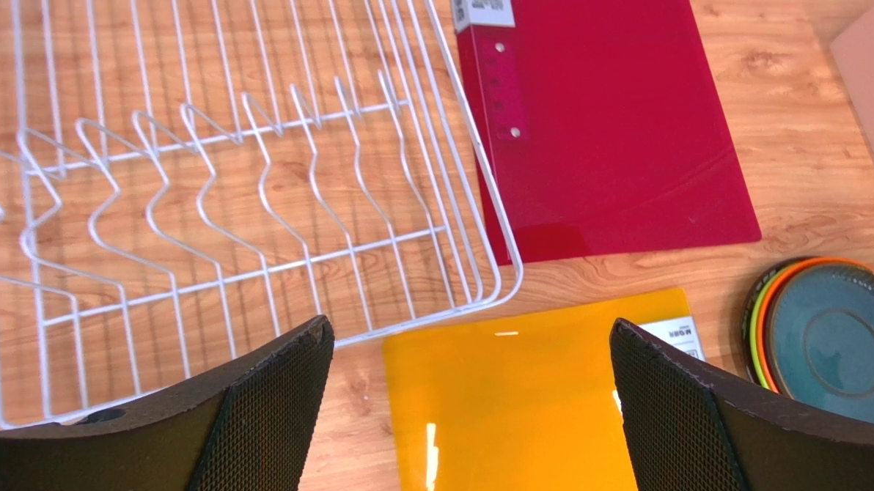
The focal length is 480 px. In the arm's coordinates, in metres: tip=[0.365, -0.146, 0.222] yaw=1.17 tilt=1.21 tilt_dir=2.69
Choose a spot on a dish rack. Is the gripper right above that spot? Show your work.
Dish rack: at (240, 149)
Spot straight below the gripper: (437, 387)
Gap right in the picture ≈ -0.164 m
Gap up in the picture ≈ 0.180 m
Picture right, in the arm's axes = (cos(yaw), sin(yaw)) = (cos(1.17), sin(1.17)) = (0.390, 0.921)
Picture up, in the arm's axes = (-sin(yaw), cos(yaw)) = (-0.921, 0.390)
Move = gap right × picture right + gap up × picture up = -0.164 × (0.390, 0.921) + 0.180 × (-0.921, 0.390) = (-0.230, -0.081) m
Target = tip + move = (0.365, -0.146) + (-0.230, -0.081) = (0.135, -0.227) m
Length of the move = √((-0.230)² + (-0.081)²) = 0.244 m
Lined up (within 0.02 m)? 0.244 ≥ 0.02, so no
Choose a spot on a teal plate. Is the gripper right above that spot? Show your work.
Teal plate: at (849, 336)
Spot straight below the gripper: (437, 387)
Gap right in the picture ≈ 0.319 m
Gap up in the picture ≈ 0.041 m
Picture right, in the arm's axes = (cos(yaw), sin(yaw)) = (cos(1.17), sin(1.17)) = (0.390, 0.921)
Picture up, in the arm's axes = (-sin(yaw), cos(yaw)) = (-0.921, 0.390)
Move = gap right × picture right + gap up × picture up = 0.319 × (0.390, 0.921) + 0.041 × (-0.921, 0.390) = (0.087, 0.310) m
Target = tip + move = (0.365, -0.146) + (0.087, 0.310) = (0.452, 0.164) m
Length of the move = √(0.087² + 0.310²) = 0.322 m
Lined up (within 0.02 m)? 0.322 ≥ 0.02, so no
